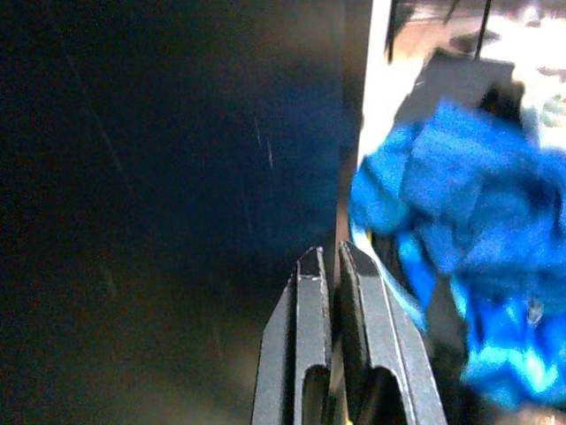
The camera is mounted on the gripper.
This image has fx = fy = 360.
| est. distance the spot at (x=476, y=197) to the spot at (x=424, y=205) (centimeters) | 5 |
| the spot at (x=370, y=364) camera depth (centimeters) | 7 |
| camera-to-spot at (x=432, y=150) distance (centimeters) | 35 |
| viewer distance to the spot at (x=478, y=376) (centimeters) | 30 |
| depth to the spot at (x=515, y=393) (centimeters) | 29 |
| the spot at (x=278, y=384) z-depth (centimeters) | 7 |
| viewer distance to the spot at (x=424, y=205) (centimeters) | 34 |
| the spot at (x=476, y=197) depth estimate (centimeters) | 34 |
